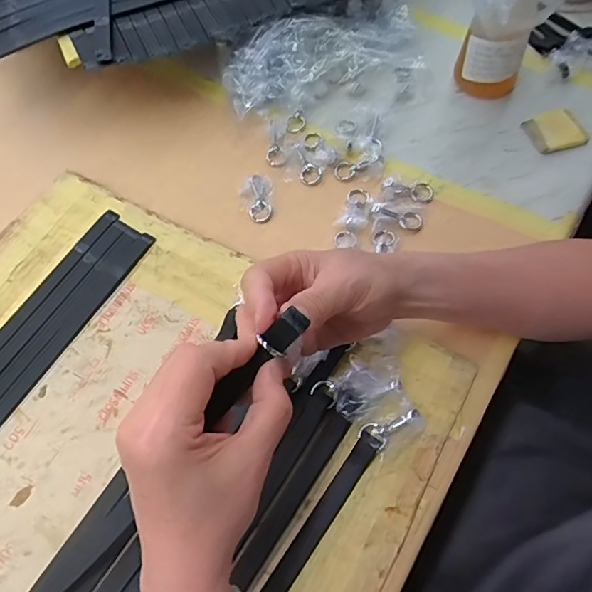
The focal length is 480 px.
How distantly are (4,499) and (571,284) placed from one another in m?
0.461

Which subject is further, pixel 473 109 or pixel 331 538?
pixel 473 109

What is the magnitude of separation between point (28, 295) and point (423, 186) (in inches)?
15.42

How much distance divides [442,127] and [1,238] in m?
0.464

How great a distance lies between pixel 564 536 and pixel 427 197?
30.9cm

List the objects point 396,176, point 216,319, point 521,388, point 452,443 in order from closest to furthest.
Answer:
point 452,443
point 216,319
point 396,176
point 521,388

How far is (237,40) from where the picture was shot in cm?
52.9

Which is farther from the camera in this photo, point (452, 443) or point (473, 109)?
point (473, 109)

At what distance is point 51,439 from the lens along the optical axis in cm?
39.1

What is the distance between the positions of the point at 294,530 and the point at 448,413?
0.146m

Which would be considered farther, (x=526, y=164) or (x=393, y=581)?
(x=526, y=164)

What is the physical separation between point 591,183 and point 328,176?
0.265m

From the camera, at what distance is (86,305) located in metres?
0.437

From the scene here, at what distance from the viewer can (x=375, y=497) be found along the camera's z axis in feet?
1.163

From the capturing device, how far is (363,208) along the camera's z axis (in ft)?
1.539

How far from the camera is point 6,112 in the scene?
55.2cm

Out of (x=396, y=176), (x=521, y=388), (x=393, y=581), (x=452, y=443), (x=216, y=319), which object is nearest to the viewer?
(x=393, y=581)

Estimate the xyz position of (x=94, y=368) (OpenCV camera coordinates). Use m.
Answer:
(-0.174, 0.063, 0.414)

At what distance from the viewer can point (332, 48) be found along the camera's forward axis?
507mm

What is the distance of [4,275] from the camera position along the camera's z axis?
0.457 meters

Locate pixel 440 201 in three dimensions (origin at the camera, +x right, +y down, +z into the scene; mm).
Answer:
(142, -93, 473)

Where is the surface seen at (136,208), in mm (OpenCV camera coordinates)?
(-159, -87, 482)

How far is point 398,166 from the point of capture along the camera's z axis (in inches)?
19.22
